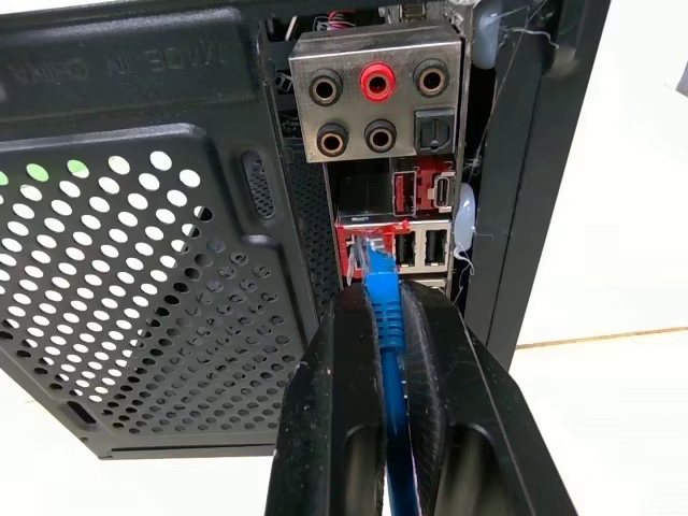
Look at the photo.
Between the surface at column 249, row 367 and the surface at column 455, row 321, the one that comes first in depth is the surface at column 455, row 321.
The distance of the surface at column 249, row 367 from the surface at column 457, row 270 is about 3 inches.
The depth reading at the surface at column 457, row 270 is 5 inches.
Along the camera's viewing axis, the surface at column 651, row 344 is 9 inches out.
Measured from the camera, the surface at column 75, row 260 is 5 inches away.
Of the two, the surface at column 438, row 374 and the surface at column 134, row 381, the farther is the surface at column 134, row 381.
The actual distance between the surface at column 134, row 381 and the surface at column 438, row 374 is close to 6 inches.
